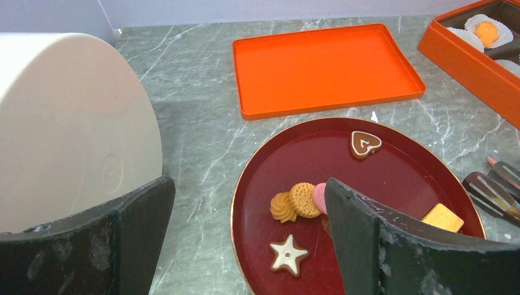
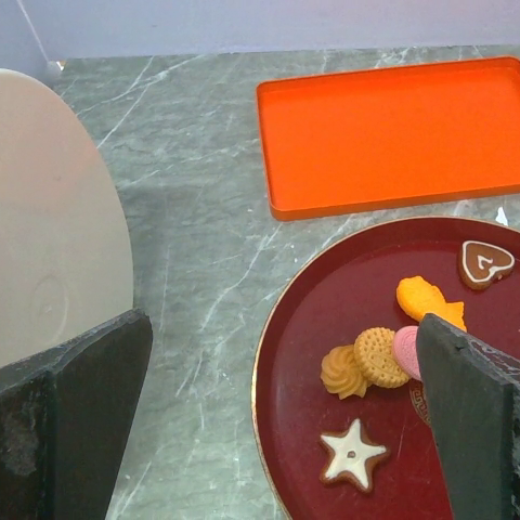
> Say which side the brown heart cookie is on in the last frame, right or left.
Right.
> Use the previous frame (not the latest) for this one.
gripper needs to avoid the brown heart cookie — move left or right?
Left.
